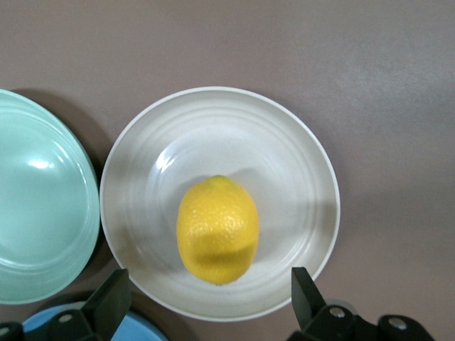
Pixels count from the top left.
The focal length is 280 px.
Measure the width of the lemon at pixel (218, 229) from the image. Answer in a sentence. That'd be about 5.9cm.
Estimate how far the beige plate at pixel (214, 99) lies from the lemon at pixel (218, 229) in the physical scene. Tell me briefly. Looks like 10.1cm.
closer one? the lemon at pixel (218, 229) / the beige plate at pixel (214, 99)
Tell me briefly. Looks like the lemon.
